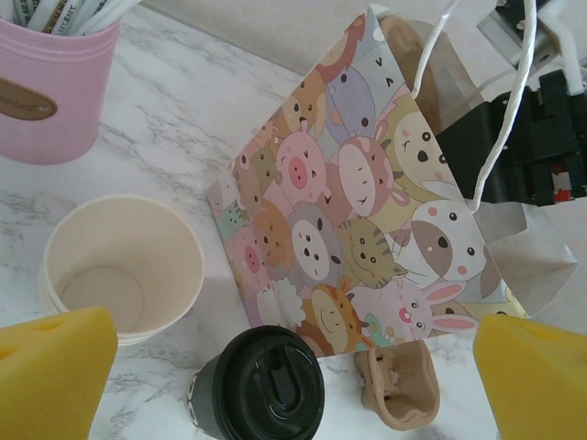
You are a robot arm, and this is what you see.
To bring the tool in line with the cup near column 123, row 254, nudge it left.
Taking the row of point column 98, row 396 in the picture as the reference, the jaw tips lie above it.
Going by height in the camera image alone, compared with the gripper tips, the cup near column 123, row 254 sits higher.
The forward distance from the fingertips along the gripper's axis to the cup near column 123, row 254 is 15.8 centimetres.
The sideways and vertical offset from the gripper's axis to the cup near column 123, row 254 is 13.6 centimetres left and 8.9 centimetres down.
